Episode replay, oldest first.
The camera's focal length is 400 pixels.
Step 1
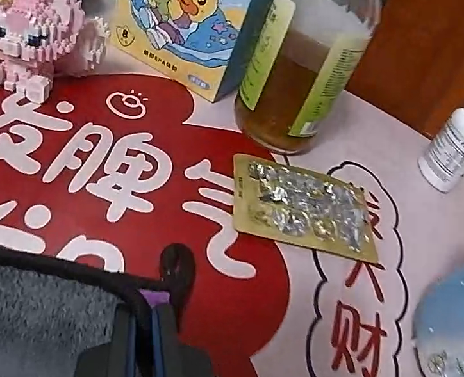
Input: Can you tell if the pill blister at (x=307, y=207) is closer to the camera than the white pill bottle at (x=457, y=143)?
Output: Yes.
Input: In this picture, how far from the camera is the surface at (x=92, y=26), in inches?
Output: 10.2
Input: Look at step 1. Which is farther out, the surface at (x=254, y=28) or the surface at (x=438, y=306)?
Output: surface at (x=254, y=28)
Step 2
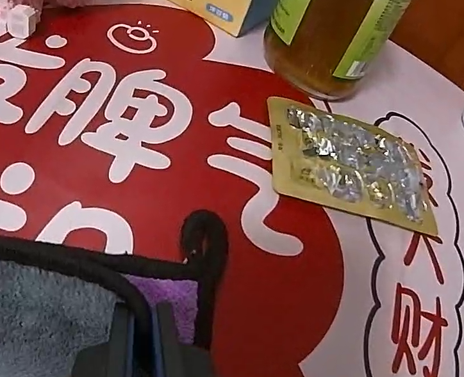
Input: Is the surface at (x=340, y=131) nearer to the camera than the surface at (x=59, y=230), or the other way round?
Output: surface at (x=59, y=230)
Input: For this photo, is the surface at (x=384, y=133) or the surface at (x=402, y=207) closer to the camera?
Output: surface at (x=402, y=207)
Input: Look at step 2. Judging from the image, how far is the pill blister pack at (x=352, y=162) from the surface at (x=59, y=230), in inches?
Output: 6.3
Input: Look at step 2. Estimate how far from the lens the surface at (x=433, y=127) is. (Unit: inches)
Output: 11.8
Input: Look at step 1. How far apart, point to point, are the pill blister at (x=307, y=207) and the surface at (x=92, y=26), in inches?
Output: 8.0
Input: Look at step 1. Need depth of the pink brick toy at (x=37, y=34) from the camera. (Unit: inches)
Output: 9.1
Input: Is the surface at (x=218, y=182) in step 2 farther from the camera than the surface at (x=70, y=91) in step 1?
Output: No.
